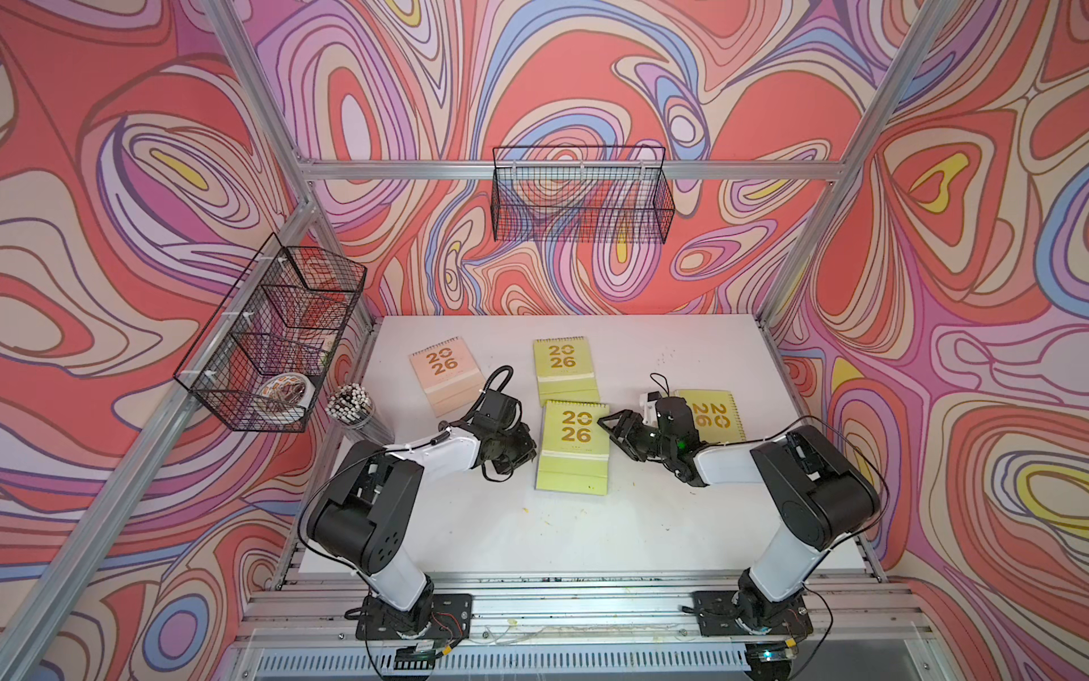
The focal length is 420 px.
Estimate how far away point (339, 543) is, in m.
0.459
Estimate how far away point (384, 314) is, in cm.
125.0
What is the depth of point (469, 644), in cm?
72.6
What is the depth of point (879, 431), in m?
0.831
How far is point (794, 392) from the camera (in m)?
1.120
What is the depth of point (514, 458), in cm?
83.3
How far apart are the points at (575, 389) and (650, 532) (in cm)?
38.4
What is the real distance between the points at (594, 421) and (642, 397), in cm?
12.2
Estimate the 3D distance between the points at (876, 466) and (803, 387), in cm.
27.8
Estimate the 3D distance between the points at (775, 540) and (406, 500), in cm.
50.1
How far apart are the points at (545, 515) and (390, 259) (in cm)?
75.8
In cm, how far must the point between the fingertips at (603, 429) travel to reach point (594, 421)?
2.7
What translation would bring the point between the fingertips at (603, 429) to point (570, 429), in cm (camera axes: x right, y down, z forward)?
-7.6, 0.1, 0.5
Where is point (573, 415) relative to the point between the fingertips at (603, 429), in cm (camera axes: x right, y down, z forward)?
-6.7, -2.9, 2.4
